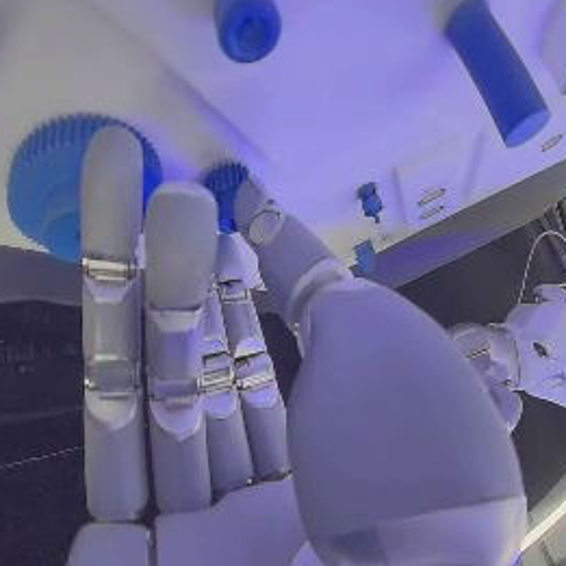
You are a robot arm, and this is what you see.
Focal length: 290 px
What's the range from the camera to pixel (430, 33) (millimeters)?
81 mm
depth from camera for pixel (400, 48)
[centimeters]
8.7 cm
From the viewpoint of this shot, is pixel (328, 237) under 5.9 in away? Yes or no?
No
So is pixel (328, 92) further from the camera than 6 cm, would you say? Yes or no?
Yes
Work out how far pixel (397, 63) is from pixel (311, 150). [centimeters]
4.9 cm
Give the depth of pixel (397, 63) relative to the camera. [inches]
3.7 in
